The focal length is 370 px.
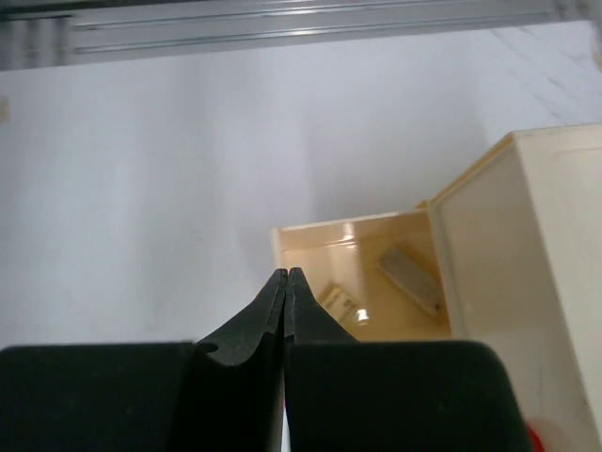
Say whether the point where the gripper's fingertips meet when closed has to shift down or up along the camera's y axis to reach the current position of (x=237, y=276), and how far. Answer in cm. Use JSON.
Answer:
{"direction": "down", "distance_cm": 2.5}

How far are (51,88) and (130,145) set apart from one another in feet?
0.36

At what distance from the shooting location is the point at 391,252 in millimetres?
270

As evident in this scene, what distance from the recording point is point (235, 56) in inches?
15.80

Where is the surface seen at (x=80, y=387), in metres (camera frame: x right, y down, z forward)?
(-0.019, 0.014, 0.031)

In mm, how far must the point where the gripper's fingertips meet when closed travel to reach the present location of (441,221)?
90

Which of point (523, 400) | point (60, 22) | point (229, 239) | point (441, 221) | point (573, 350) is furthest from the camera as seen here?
point (60, 22)

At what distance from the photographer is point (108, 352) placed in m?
0.03

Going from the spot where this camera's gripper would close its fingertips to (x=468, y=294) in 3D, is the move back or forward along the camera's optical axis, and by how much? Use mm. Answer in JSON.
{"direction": "forward", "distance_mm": 23}

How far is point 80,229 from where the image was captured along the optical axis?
349 mm

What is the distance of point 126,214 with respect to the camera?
0.35 meters

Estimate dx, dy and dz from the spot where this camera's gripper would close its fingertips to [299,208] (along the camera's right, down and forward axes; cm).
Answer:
(0.2, -3.9, 21.6)

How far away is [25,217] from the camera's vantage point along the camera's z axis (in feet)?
1.14

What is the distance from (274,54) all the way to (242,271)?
23.9cm

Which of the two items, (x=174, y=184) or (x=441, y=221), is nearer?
(x=441, y=221)

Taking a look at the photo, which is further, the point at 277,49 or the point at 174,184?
the point at 277,49

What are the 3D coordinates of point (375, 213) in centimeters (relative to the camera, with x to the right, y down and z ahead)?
(7.2, -1.5, 37.0)

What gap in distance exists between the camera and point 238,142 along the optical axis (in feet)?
1.24

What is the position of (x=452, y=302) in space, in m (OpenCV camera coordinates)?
(0.076, 0.038, 0.188)

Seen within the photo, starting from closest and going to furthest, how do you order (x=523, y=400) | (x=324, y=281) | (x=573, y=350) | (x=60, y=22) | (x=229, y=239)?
1. (x=573, y=350)
2. (x=523, y=400)
3. (x=324, y=281)
4. (x=229, y=239)
5. (x=60, y=22)

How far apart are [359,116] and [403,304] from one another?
213 millimetres

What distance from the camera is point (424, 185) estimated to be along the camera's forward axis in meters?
0.38

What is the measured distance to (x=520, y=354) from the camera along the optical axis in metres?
0.14

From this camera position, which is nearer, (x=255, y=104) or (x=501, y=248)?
(x=501, y=248)

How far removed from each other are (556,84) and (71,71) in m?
0.53

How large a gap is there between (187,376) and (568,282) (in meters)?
0.13

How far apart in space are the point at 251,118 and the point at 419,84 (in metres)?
0.19
